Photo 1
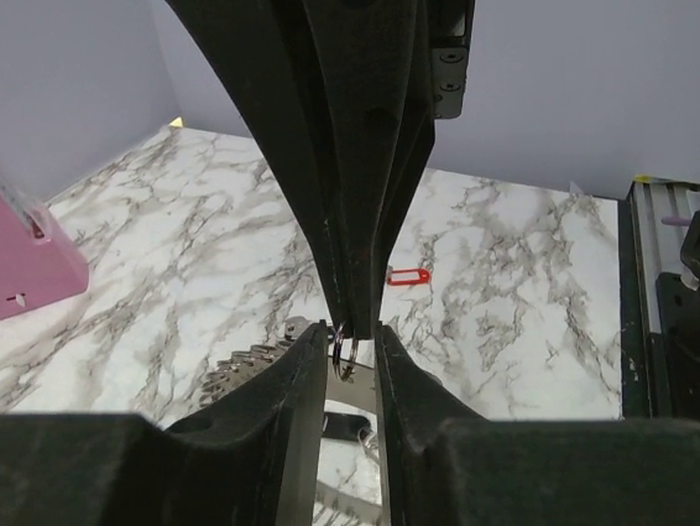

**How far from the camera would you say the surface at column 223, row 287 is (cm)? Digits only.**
51.5

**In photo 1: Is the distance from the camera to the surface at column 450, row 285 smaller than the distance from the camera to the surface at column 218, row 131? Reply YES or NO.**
YES

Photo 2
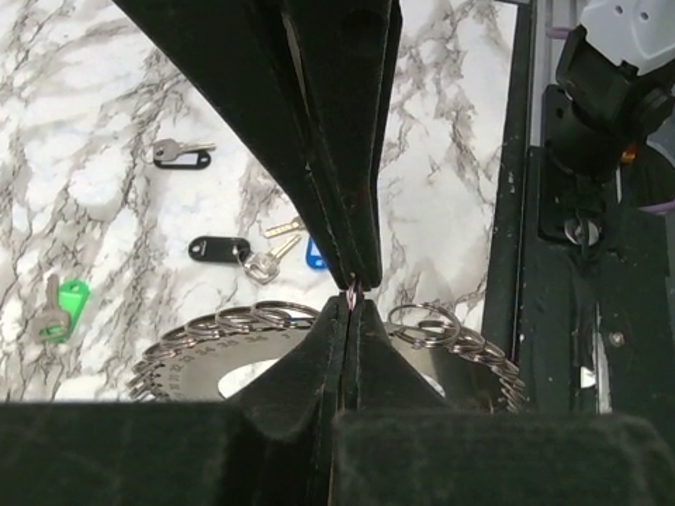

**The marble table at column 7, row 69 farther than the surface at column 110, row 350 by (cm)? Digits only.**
14.6

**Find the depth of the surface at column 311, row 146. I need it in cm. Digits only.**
11.7

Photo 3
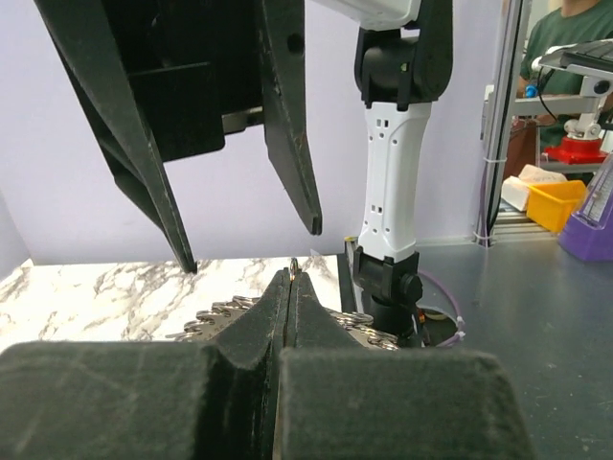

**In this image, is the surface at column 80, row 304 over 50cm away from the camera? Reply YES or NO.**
YES

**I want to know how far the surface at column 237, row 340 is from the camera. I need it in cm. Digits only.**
8.0

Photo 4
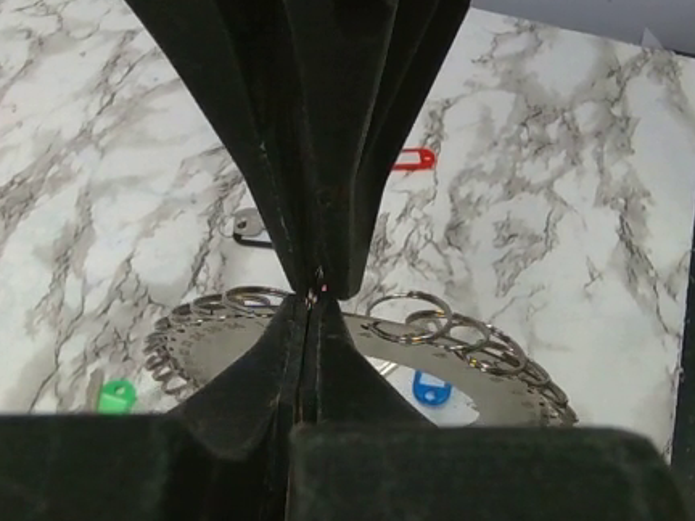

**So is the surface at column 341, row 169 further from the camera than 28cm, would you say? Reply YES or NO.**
NO

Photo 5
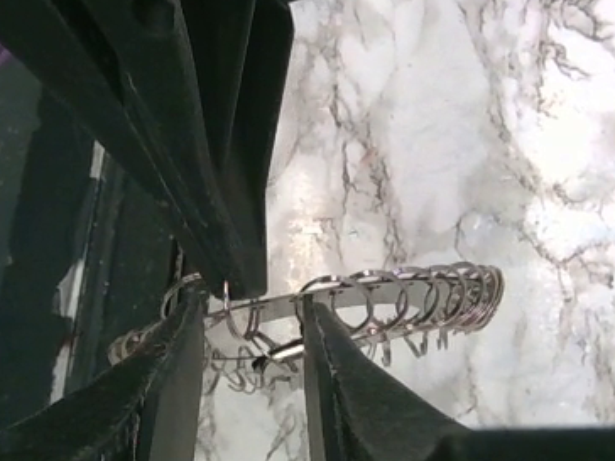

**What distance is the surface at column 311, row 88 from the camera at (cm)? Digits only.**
43.4

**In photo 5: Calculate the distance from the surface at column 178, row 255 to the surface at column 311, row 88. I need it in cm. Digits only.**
13.9

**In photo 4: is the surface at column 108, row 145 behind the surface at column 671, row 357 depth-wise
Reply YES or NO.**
YES

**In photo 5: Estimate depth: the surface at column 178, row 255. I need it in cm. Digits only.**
43.0

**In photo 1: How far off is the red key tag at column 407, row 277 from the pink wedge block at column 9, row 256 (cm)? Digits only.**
38.8

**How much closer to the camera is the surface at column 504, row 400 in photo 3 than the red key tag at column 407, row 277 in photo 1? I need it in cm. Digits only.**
48.5

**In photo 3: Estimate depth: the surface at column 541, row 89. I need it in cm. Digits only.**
69.2

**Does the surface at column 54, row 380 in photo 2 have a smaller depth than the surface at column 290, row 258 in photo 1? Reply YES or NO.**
YES

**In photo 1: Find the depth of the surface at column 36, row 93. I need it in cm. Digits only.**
62.7

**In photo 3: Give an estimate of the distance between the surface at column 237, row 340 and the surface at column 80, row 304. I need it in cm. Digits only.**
74.0

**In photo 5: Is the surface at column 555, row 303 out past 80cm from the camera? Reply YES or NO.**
NO

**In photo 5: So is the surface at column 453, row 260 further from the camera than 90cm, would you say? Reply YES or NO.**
NO

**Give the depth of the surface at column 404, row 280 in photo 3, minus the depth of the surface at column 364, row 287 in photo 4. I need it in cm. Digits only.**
7.3

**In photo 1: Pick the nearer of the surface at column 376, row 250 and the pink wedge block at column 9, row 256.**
surface at column 376, row 250

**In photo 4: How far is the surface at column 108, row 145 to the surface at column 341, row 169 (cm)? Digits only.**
43.1

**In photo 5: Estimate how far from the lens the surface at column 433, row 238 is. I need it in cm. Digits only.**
39.0

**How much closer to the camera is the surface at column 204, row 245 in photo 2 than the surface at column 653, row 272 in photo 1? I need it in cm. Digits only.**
6.8

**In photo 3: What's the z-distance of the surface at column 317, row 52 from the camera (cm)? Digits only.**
68.9

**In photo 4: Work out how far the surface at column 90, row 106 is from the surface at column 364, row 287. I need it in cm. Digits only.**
29.4

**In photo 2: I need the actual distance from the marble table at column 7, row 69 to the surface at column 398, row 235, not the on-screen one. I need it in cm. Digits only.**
40.7

